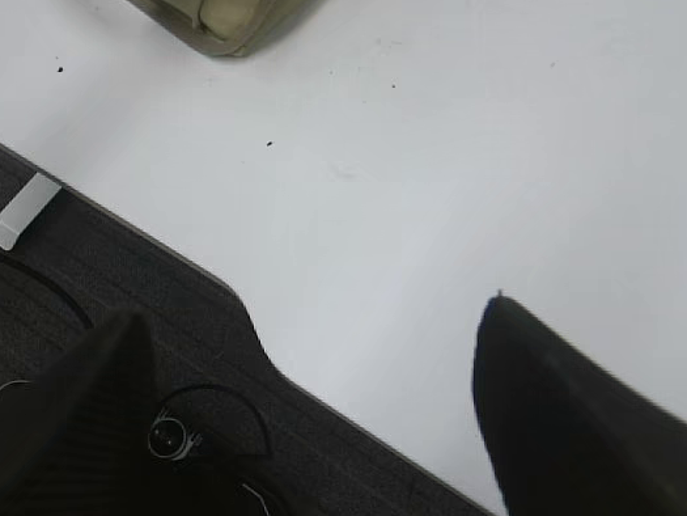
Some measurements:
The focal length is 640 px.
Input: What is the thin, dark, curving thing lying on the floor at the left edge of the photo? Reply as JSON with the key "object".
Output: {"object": "cable"}
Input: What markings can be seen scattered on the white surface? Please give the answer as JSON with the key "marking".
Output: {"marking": "small dark specks and faint smudges"}
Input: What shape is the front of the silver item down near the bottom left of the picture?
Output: Its front is round, like a ring.
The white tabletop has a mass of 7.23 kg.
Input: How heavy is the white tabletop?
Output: The white tabletop has a mass of 7.23 kg.
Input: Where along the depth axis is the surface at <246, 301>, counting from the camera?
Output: Depth: 13.1 inches.
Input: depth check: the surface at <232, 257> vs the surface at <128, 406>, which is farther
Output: My answer is the surface at <232, 257>.
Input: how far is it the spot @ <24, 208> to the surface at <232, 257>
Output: Best guess: 37.9 inches.
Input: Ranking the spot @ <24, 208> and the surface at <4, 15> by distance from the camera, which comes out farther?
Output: The spot @ <24, 208>, I'd say.
